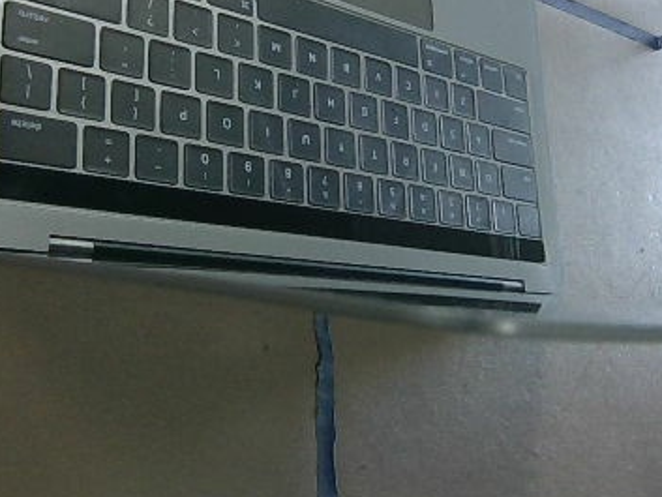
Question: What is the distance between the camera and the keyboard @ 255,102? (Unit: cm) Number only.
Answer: 34.2

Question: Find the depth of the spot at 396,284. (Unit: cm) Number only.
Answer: 37.9

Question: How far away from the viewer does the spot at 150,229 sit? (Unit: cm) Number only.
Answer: 30.4

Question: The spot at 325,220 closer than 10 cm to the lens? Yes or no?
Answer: No

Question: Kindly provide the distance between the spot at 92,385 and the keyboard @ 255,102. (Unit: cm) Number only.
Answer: 12.4

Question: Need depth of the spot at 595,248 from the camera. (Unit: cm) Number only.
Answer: 49.2

